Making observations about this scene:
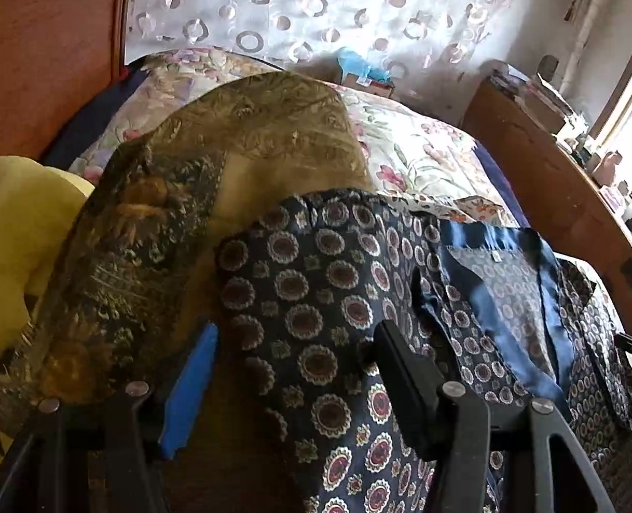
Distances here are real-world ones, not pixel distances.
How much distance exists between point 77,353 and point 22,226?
0.190 m

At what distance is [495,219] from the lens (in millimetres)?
815

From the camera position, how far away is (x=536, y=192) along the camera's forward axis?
1504 millimetres

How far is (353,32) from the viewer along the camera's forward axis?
153.6cm

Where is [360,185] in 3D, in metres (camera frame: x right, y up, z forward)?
(0.028, 0.044, 0.198)

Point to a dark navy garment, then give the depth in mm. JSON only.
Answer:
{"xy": [324, 314], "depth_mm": 125}

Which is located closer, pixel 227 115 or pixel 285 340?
pixel 285 340

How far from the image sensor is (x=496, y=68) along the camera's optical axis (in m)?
1.733

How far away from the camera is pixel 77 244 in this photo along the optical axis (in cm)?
13.4

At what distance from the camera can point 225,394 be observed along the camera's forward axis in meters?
0.108

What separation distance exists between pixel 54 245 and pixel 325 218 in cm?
24.4

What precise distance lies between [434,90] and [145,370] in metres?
2.272

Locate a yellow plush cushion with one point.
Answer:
(12, 231)

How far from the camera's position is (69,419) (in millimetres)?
56

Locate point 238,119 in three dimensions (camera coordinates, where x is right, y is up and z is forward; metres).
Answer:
(-0.052, 0.095, 0.203)

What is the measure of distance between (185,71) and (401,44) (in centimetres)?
142.2

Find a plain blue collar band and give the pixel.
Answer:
(505, 262)

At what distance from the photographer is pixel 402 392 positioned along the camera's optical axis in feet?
0.276

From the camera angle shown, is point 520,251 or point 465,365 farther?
point 520,251
